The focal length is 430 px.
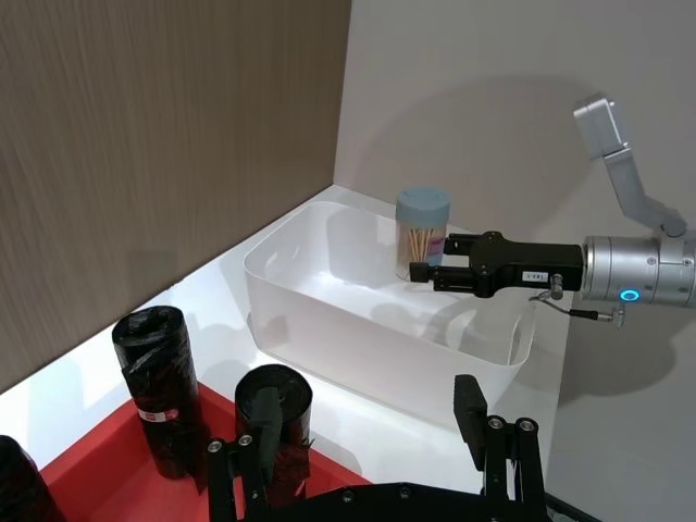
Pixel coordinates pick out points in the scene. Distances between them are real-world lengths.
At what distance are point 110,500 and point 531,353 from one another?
472 mm

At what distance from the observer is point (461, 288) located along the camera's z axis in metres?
0.39

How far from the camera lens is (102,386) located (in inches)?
17.42

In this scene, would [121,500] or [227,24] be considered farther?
[227,24]

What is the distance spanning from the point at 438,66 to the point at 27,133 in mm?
574

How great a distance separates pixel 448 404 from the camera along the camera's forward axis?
409 mm

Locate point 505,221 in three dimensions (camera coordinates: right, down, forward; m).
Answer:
(0.274, -0.060, 0.753)

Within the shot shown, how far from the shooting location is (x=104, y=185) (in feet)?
1.44

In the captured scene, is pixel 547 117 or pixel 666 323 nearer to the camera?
pixel 547 117

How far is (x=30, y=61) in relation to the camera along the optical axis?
0.34 meters

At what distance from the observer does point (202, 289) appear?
1.904ft

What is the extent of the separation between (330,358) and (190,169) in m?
0.29

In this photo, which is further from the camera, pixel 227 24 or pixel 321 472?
pixel 227 24

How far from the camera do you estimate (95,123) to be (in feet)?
1.33

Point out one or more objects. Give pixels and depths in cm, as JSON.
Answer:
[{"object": "open white box", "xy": [359, 338], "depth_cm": 41.2}]

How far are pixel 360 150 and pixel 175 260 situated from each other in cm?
41.8

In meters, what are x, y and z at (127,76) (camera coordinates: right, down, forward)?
(-0.218, -0.176, 0.417)

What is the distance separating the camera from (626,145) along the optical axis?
0.32 m
